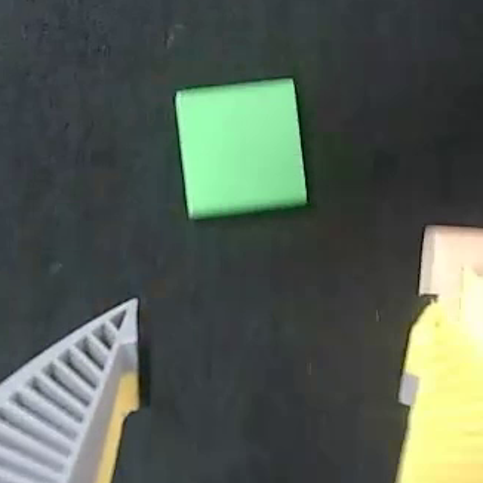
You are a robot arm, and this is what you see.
Input: I'd like to know the width of the green square. Tell me briefly.
Output: Something like 36 millimeters.
Input: what depth is the green square at
Tell me briefly.
Output: 194 millimeters.
